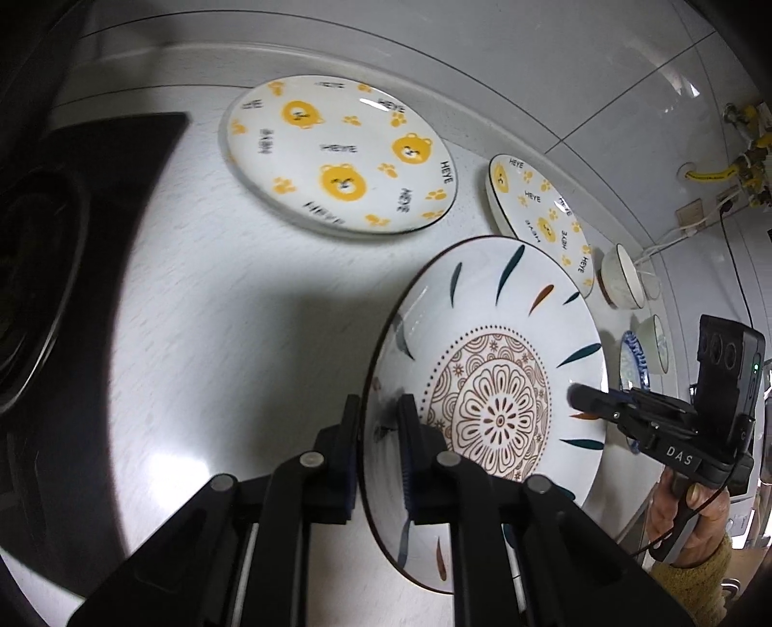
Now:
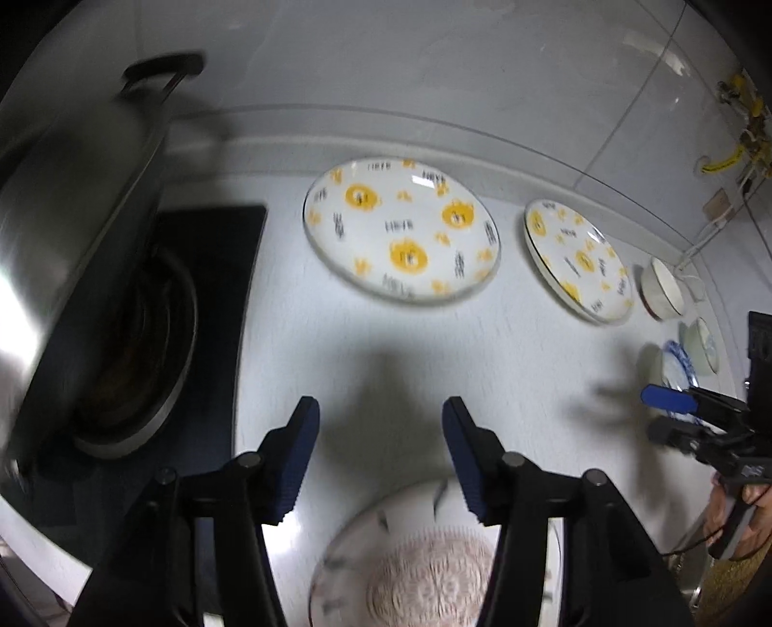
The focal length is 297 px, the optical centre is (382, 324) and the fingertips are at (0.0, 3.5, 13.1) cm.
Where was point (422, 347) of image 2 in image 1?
[344, 289]
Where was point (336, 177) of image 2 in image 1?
[275, 90]
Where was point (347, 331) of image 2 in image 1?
[252, 259]
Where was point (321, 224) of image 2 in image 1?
[244, 135]
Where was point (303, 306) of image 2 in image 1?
[202, 230]
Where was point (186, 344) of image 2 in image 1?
[65, 275]
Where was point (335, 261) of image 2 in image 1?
[251, 176]
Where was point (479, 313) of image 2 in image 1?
[421, 259]
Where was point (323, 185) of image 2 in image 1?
[259, 96]
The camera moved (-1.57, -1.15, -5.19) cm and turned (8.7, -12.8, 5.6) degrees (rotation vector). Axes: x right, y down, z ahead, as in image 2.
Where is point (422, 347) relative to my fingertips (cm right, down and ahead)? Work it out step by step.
In image 1: (344, 289)
Lens distortion: too large to triangulate
Depth by eye ≈ 24.6 cm
Right of the camera = (x - centre x) * depth / focal length = (422 - 382) * 24.6 / 297 = 3.3 cm
Down from the camera = (y - centre y) * depth / focal length = (347 - 324) * 24.6 / 297 = 1.9 cm
From the fingertips = (right, down, depth) - fingertips = (3.3, 1.9, 24.6) - (0.0, 3.5, 13.1) = (3.3, -1.6, 11.5) cm
Between the fingers? no
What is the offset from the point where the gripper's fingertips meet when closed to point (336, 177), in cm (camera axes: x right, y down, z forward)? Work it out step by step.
In image 1: (275, 90)
Lens distortion: too large to triangulate
Depth by eye ≈ 28.9 cm
Right of the camera ≈ -4.9 cm
Down from the camera ≈ -15.9 cm
From the fingertips = (right, down, depth) - fingertips = (-4.9, -15.9, 28.9) - (0.0, 3.5, 13.1) = (-4.9, -19.4, 15.8) cm
Between the fingers? no
